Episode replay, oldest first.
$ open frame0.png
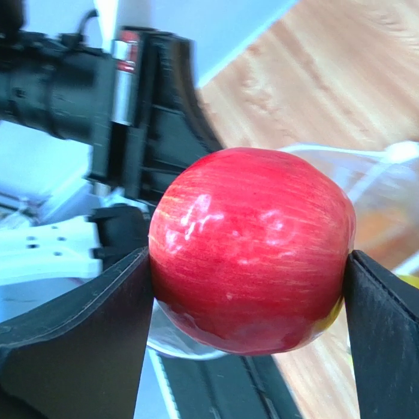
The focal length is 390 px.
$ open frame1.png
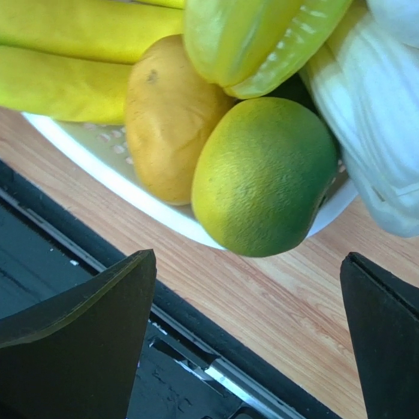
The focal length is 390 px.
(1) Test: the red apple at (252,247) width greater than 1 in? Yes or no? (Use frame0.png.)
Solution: yes
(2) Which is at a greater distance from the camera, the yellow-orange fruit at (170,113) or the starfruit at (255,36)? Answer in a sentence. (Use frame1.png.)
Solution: Of the yellow-orange fruit at (170,113) and the starfruit at (255,36), the one farther from the camera is the yellow-orange fruit.
